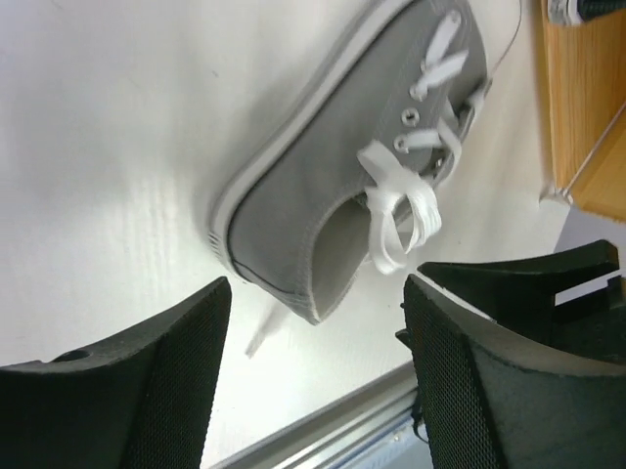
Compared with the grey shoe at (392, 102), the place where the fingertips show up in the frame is lower.
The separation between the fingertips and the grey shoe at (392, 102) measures 11.3 cm.
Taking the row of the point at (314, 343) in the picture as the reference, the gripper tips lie above it.
